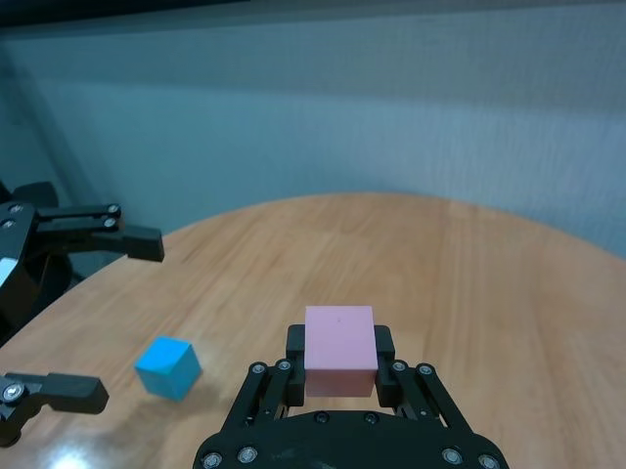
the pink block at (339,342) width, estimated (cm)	2.7
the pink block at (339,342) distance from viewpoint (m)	0.150
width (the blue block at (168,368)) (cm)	4.3
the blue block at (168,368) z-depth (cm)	26.7
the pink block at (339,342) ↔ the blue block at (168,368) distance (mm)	170
